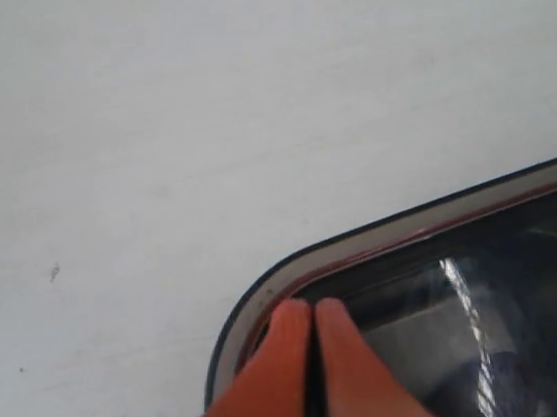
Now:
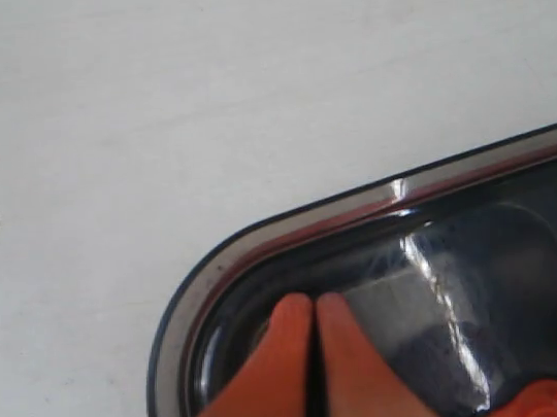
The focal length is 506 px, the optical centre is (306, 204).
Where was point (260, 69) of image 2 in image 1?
[282, 174]
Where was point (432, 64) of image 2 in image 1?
[426, 162]
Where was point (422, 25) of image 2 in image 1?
[415, 131]
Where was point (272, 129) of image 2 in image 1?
[294, 223]
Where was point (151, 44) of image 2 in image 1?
[193, 160]
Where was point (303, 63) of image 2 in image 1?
[317, 167]
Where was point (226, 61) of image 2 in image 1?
[254, 169]
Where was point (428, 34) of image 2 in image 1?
[420, 138]
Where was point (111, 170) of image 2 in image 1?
[161, 264]
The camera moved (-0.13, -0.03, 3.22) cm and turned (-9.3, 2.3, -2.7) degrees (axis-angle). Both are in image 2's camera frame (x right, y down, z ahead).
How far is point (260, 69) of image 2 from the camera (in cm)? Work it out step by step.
Same point in image 1: (282, 174)
Lens distortion: small
With the camera's turn undone = (282, 174) rotated by (9.3, -2.3, 2.7) degrees = (264, 88)
Parallax in y = 88 - 69 = 19 px
Pixels from centre = 88 - 204 = -116 px
Depth = (focal length * move down - pixels from centre * move ahead) / parallax = (506 * (-0.03) - (-116) * 3.22) / 19 = (-15.18 - (-373.52)) / 19 = 358.34 / 19 = 18.9 cm
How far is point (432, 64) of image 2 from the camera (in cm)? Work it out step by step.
Same point in image 1: (426, 162)
Lens distortion: small
With the camera's turn undone = (426, 162) rotated by (9.3, -2.3, 2.7) degrees = (411, 84)
Parallax in x = 411 - 432 = -21 px
Pixels from centre = 411 - 306 = 105 px
Depth = (focal length * move right - pixels from centre * move ahead) / parallax = (506 * (-0.13) - 105 * 3.22) / (-21) = (-65.78 - 338.1) / (-21) = -403.88 / (-21) = 19.2 cm
